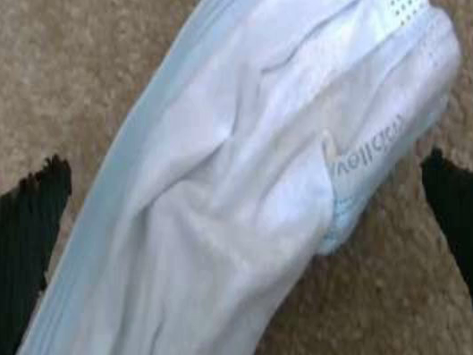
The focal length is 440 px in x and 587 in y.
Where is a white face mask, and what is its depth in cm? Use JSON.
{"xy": [231, 232], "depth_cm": 11.8}
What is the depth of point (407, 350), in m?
0.130
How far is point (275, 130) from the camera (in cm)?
12.4
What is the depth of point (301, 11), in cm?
12.8
